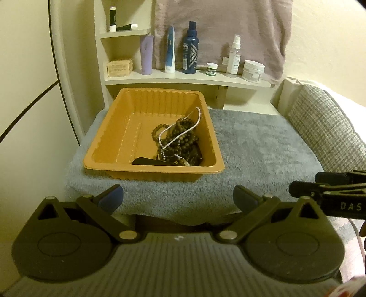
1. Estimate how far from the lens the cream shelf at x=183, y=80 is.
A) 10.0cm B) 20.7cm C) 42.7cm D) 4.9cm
C) 42.7cm
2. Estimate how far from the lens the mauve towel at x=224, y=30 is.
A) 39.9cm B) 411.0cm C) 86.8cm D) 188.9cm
A) 39.9cm
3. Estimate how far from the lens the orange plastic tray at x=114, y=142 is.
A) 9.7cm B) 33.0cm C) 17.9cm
B) 33.0cm
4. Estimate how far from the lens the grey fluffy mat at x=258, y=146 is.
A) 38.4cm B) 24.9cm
A) 38.4cm
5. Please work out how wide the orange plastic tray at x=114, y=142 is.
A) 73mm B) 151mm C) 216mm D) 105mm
C) 216mm
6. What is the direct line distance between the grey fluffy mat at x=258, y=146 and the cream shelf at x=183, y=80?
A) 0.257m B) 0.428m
A) 0.257m
